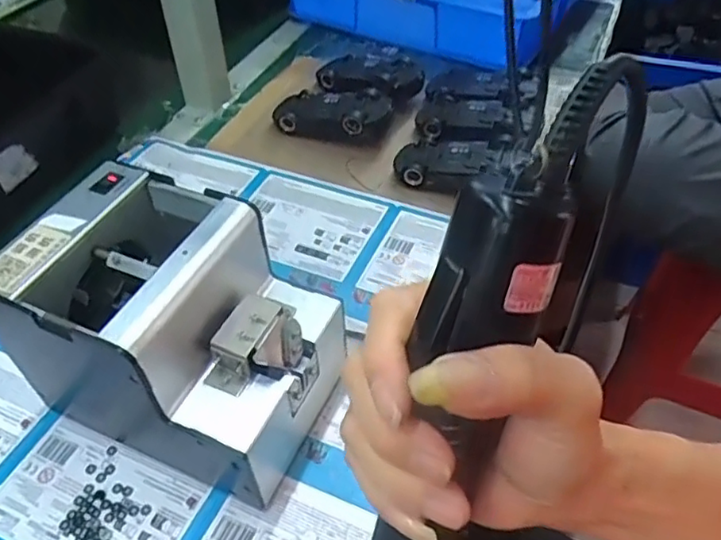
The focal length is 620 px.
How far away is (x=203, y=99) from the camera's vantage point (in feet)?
2.419

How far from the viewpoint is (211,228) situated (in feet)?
1.222

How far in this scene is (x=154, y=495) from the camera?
1.344 feet

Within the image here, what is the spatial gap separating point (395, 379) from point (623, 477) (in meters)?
0.121

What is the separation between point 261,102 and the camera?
2.673 feet

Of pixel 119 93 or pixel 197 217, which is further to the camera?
pixel 119 93

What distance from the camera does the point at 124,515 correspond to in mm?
401

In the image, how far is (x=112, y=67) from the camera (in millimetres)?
1212

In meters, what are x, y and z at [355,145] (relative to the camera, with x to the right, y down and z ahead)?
(-0.006, -0.135, 0.670)

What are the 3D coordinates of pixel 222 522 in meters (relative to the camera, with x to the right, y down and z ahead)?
(-0.089, 0.163, 0.397)

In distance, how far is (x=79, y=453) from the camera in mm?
432

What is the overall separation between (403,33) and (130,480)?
2.180ft

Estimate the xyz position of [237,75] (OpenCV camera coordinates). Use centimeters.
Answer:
(-17.5, -27.6, 87.1)

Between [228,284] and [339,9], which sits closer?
[228,284]

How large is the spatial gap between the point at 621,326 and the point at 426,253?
3.409 feet

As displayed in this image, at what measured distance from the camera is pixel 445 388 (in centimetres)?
17.4

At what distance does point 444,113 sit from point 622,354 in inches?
36.44

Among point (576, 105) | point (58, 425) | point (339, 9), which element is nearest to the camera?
point (576, 105)

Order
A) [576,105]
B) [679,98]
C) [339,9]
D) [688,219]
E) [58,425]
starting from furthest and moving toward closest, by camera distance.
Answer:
[679,98] → [339,9] → [688,219] → [58,425] → [576,105]

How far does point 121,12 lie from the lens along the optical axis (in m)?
1.139

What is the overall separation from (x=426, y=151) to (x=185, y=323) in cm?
35.5

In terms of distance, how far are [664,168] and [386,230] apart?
1.086ft

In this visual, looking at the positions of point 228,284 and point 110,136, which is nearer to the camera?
point 228,284
